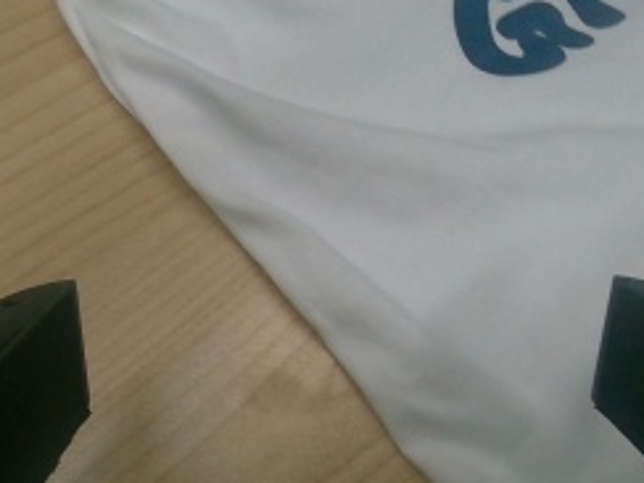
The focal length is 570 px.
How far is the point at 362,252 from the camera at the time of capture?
0.132 metres

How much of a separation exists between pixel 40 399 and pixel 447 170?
0.346 ft

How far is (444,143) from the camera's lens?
148mm

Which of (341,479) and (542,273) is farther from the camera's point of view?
(542,273)

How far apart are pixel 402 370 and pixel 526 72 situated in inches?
3.62

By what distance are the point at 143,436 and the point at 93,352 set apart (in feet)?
0.070

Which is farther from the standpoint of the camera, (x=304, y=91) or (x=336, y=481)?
(x=304, y=91)

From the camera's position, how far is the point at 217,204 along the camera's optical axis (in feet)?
0.441

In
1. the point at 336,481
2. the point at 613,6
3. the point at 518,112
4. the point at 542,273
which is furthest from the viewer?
the point at 613,6

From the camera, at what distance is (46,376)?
0.075 m

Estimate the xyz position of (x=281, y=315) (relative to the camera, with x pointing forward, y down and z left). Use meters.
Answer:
(0.125, 0.016, 0.009)

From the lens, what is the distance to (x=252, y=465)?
0.362 ft

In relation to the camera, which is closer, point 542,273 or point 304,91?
point 542,273

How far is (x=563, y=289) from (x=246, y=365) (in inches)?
2.84

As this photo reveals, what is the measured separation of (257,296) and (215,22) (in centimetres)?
8.3

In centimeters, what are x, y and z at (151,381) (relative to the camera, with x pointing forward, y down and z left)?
(11.6, 2.9, 3.6)

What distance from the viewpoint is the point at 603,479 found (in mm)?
112

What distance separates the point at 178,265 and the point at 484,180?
3.00 inches

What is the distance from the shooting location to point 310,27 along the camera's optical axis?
0.165 m

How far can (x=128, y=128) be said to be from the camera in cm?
14.5

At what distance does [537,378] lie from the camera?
0.120 m

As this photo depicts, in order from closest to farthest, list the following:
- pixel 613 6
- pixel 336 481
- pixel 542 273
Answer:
pixel 336 481
pixel 542 273
pixel 613 6

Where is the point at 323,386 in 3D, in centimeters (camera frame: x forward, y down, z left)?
(11.9, 3.0, 0.0)
